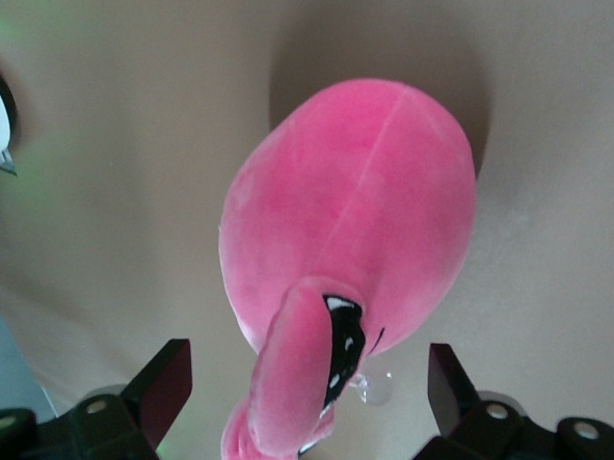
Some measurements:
### Self-check: in my camera frame, up or down to aim at the toy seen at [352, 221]?
up

### sideways offset the toy vs gripper
I need it in cm.
1.8 to the right

### Teleop check — nudging the hand 4cm forward, would it still be short of the toy? Return a boolean.
false

